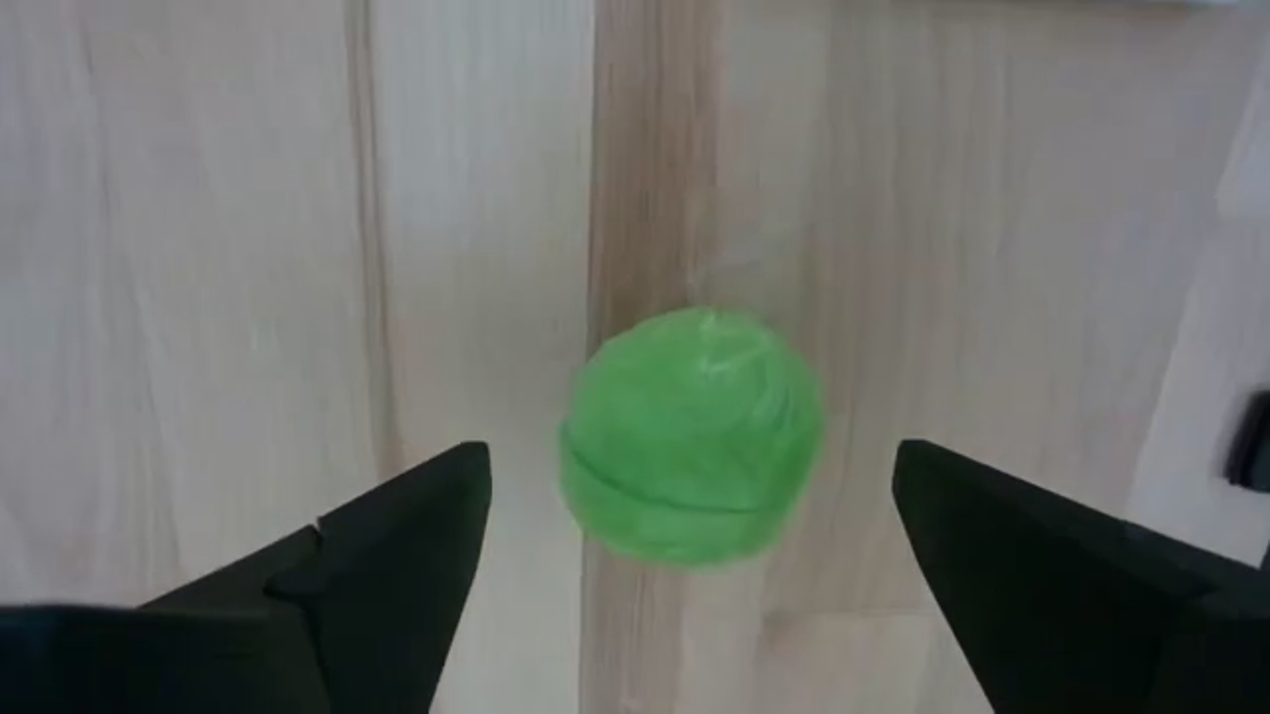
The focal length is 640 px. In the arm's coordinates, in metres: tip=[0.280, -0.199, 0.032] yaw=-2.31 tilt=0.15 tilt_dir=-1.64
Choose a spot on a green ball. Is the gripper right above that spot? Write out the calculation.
Green ball: at (691, 437)
Where the gripper would land: (699, 474)
Gap right in the image ~ -0.002 m
Gap up in the image ~ 0.008 m
Image right, in the arm's axes = (cos(yaw), sin(yaw)) = (cos(-2.31), sin(-2.31)) = (-0.674, -0.739)
Image up, in the arm's axes = (-sin(yaw), cos(yaw)) = (0.739, -0.674)
Move = gap right * image right + gap up * image up = -0.002 * (-0.674, -0.739) + 0.008 * (0.739, -0.674) = (0.007, -0.004) m
Target = tip + move = (0.280, -0.199) + (0.007, -0.004) = (0.287, -0.203) m
Length of the move = sqrt(0.007**2 + (-0.004)**2) = 0.008 m
Lined up (within 0.02 m)? 0.008 < 0.02, so yes
